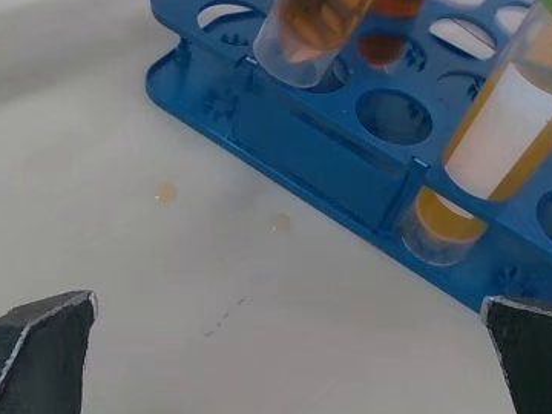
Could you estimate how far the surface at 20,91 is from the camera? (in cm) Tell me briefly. The range from the camera to the surface at 20,91 is 25.3 centimetres.
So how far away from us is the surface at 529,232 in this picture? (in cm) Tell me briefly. The distance from the camera to the surface at 529,232 is 19.9 centimetres.
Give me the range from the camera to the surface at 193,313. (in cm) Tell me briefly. The distance between the lens and the surface at 193,313 is 20.8 centimetres.
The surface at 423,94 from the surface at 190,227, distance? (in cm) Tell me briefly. Going straight from the surface at 423,94 to the surface at 190,227 covers 10.1 centimetres.
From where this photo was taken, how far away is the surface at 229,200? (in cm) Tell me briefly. From the viewpoint of this photo, the surface at 229,200 is 24.5 centimetres away.
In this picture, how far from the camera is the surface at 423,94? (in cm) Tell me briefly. Along the camera's viewing axis, the surface at 423,94 is 23.2 centimetres out.
